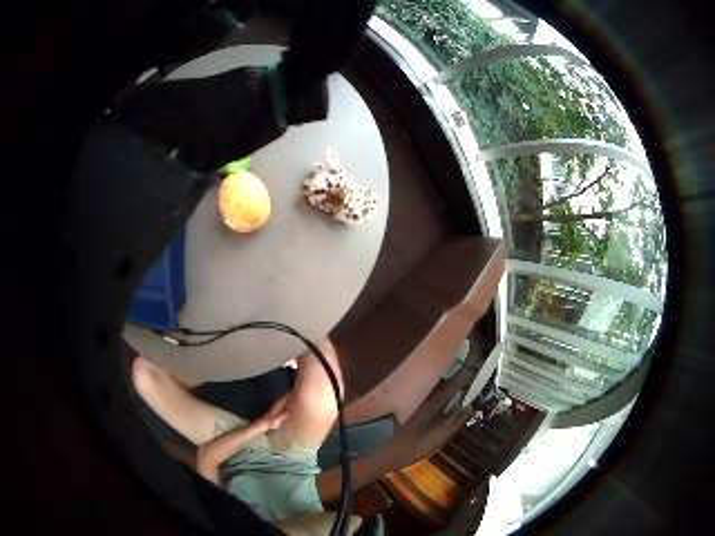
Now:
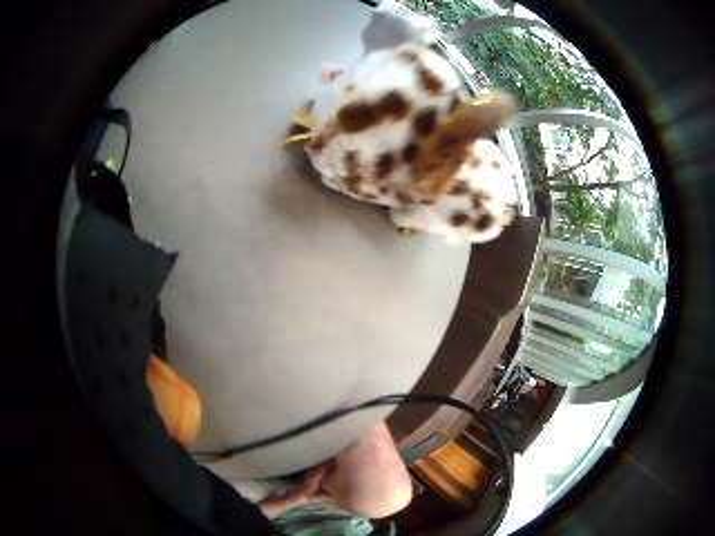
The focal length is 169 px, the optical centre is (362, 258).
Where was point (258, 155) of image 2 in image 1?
[297, 192]
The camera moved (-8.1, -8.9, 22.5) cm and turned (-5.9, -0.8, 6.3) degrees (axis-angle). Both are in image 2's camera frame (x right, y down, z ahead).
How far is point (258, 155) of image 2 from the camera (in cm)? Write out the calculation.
In image 1: (297, 192)
Lens distortion: too large to triangulate
Estimated depth ~ 8.7 cm
